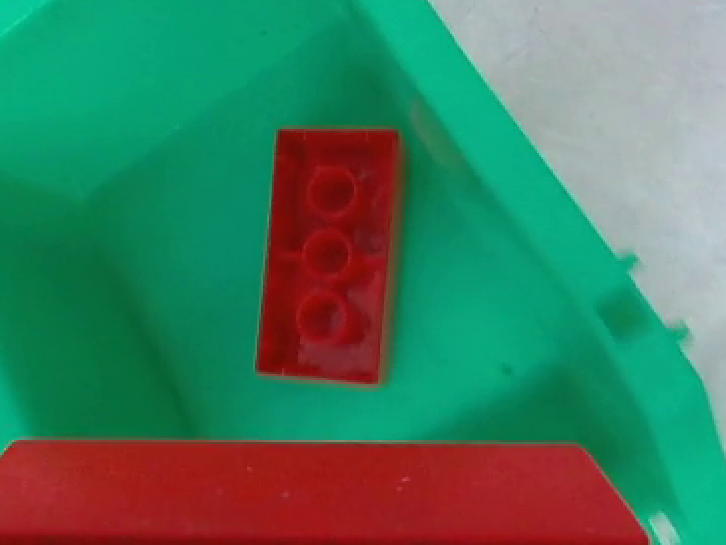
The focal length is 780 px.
Checking: how far is the green bin at (52,138) from my camera right now?
1: 9.3 centimetres
2: 42.6 centimetres
3: 19.9 centimetres
3
Depth comparison between the spot at (219,540) and the spot at (112,162): which is farther?
1: the spot at (112,162)
2: the spot at (219,540)
1
What's the camera depth reading for the spot at (295,82)?
1: 136.9 centimetres
2: 75.2 centimetres
3: 41.3 centimetres
4: 22.7 centimetres
4
Please report the distance between the lens and the spot at (516,392).
1: 20.6 centimetres
2: 40.0 centimetres
1
how far the green bin at (52,138) from the spot at (112,162)
1: 2.9 centimetres
2: 5.6 centimetres
1
